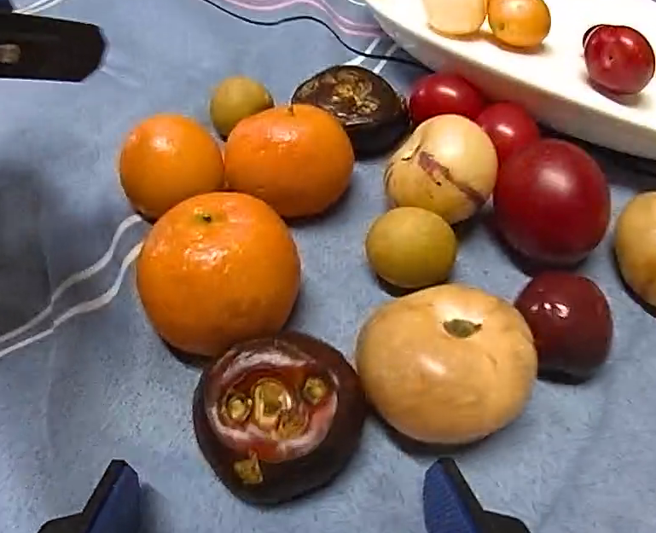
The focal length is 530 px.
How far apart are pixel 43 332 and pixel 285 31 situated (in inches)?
8.64

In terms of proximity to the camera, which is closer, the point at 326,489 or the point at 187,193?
the point at 326,489

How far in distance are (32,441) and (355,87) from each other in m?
0.173

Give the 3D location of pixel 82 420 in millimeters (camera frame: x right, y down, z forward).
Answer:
(-68, 41, 129)

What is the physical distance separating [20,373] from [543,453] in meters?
0.153

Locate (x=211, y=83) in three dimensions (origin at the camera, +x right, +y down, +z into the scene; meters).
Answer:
(-0.056, -0.093, 0.246)

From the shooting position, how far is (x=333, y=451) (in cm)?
11.2

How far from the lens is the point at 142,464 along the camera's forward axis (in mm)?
121

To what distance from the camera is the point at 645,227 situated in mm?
155

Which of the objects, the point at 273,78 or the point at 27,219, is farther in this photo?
the point at 273,78

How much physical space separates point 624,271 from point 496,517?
11.3 cm

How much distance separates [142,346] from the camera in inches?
5.76

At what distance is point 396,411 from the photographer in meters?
0.117

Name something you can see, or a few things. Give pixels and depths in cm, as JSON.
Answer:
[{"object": "red plum", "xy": [618, 60], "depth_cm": 21.9}]

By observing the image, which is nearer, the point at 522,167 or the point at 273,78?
the point at 522,167

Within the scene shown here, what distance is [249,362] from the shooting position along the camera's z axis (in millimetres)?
121

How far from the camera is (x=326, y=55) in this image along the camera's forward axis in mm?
263

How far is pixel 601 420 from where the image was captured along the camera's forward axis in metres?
0.131
